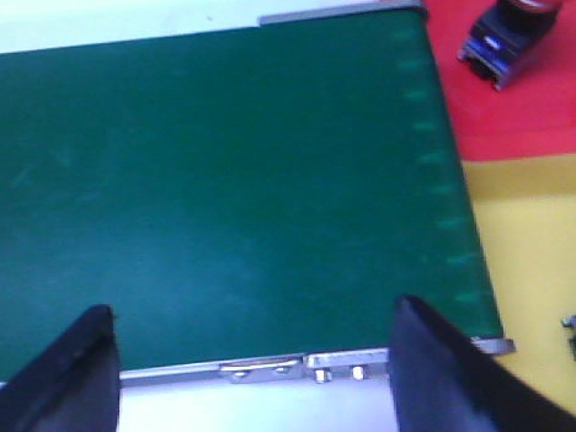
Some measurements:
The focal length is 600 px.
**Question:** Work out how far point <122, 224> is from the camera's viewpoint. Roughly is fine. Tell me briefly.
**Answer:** The range from the camera to point <122, 224> is 10 in.

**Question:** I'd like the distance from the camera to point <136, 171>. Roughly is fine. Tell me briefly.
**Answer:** Along the camera's viewing axis, point <136, 171> is 10 in out.

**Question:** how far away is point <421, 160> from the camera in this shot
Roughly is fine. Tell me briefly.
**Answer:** From where the picture was taken, point <421, 160> is about 10 in away.

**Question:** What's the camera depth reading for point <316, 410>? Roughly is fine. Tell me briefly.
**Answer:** From where the picture was taken, point <316, 410> is about 12 in away.

